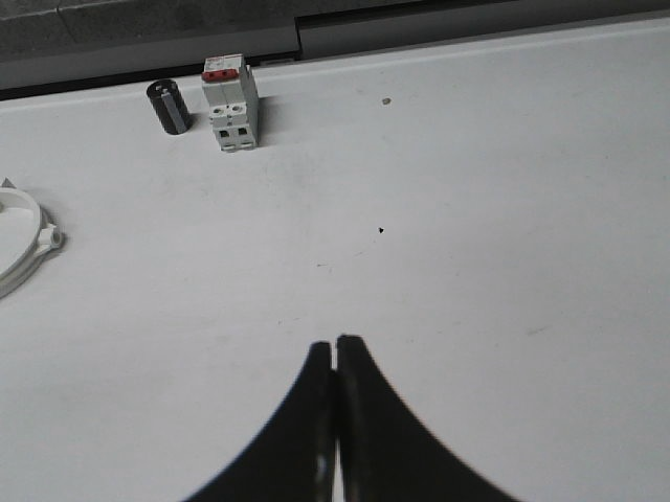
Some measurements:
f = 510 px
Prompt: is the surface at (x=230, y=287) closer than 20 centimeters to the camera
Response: no

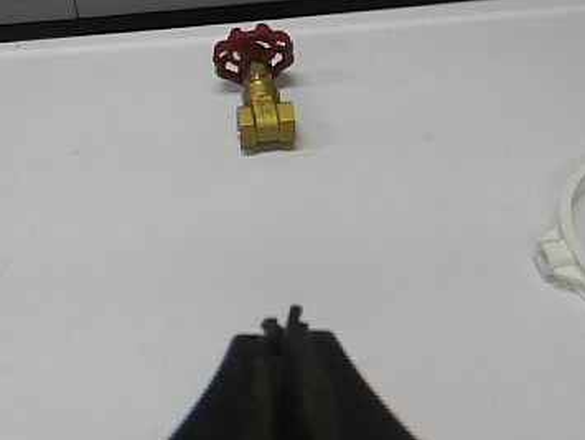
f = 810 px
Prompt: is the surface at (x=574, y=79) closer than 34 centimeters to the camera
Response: no

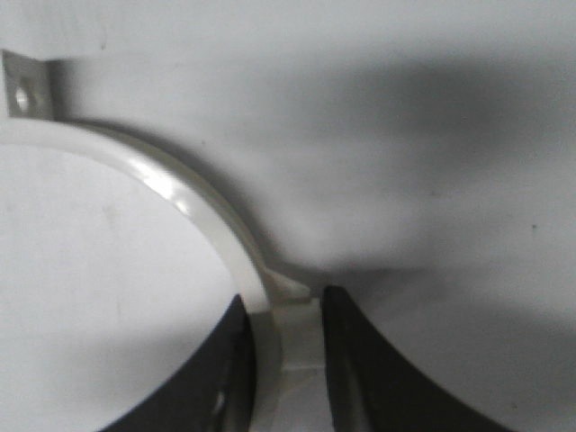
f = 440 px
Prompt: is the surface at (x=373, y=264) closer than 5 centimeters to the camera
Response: no

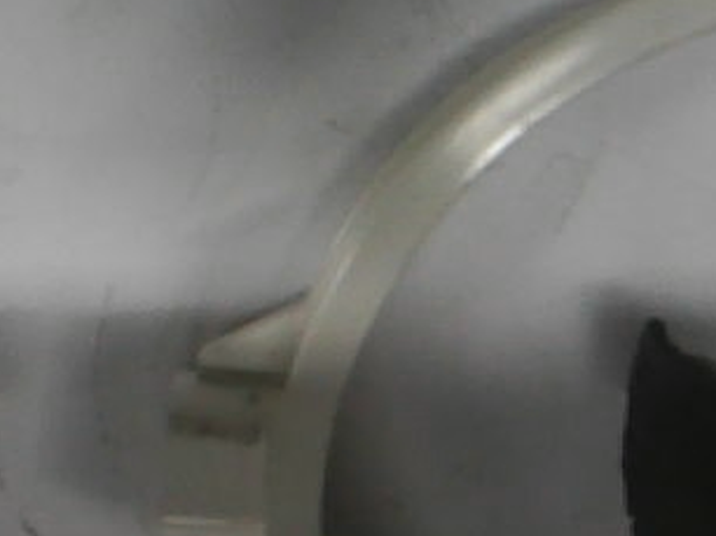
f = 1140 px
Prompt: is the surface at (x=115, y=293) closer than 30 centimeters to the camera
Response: yes

